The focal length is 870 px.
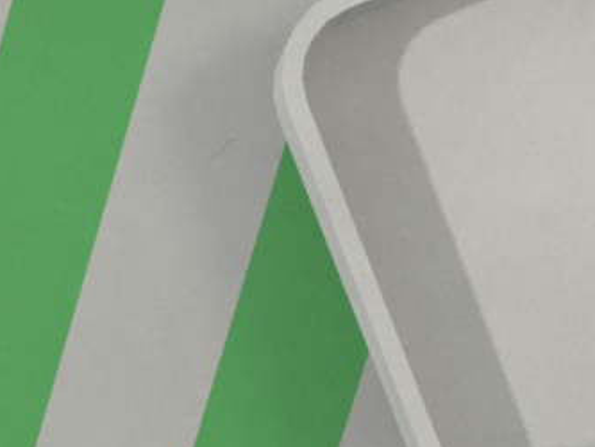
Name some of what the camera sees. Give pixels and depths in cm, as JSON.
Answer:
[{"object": "tray", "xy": [585, 258], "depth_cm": 17.5}]

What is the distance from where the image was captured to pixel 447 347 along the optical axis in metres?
0.17

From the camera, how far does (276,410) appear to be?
0.568 ft

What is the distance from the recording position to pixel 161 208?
169 millimetres

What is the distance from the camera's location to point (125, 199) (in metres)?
0.17

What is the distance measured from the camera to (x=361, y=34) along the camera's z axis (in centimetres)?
16.9

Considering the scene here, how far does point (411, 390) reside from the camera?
6.05 inches

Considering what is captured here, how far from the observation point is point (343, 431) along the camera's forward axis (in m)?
0.17
